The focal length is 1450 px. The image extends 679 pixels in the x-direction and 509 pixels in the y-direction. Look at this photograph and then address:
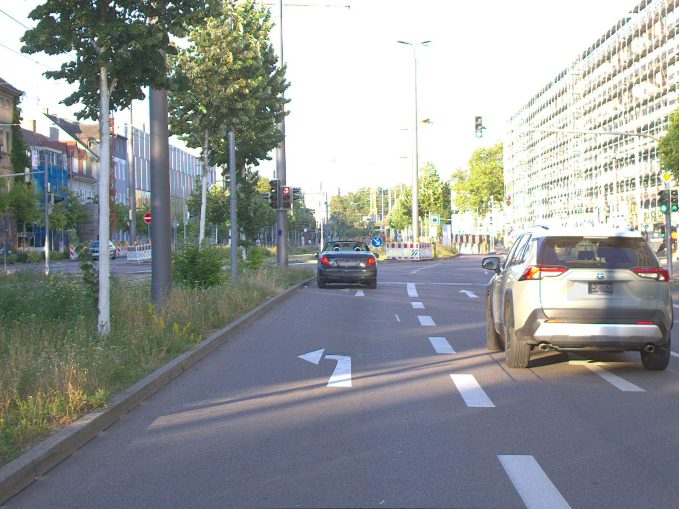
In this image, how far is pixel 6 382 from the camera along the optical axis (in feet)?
40.4

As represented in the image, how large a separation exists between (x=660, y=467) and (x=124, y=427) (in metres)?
4.17

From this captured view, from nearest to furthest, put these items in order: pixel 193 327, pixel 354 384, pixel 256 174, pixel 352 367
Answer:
pixel 354 384, pixel 352 367, pixel 193 327, pixel 256 174

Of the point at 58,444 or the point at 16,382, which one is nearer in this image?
the point at 58,444

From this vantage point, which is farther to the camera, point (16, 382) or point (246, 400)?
point (246, 400)

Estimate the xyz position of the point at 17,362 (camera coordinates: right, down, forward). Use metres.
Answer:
(-3.04, 1.01, 13.79)

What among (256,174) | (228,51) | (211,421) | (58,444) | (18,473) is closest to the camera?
(18,473)

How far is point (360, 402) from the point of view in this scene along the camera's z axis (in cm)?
1356

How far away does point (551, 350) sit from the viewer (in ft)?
51.4

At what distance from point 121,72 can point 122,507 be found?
1084cm

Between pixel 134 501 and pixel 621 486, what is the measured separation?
302 cm

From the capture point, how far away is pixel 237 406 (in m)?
13.1

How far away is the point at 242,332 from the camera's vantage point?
70.2 feet

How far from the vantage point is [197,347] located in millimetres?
17761

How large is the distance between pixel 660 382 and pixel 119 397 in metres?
6.53

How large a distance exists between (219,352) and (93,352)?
12.4 ft

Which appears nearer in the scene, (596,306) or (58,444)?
(58,444)

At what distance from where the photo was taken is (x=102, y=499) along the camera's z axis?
8.36m

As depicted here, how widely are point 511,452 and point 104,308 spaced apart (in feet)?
31.5

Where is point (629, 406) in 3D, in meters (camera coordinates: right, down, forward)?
(2.68, 1.40, 13.45)

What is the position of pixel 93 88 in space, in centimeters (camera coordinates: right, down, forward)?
(-324, -218, 1925)

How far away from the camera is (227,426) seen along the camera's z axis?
11.6 meters

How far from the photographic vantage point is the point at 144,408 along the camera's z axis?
491 inches
